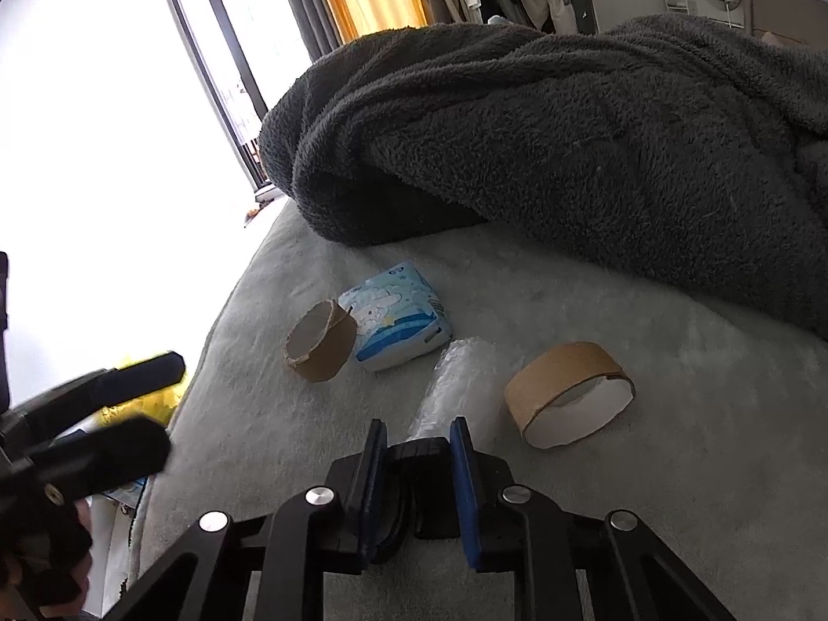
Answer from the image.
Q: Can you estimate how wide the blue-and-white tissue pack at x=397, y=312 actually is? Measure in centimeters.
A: ~5.3cm
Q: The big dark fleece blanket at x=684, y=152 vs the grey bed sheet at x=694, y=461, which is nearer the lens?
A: the grey bed sheet
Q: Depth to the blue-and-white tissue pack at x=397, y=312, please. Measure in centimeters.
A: ~20.4cm
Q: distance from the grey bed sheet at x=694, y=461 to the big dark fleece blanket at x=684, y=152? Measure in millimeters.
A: ~176mm
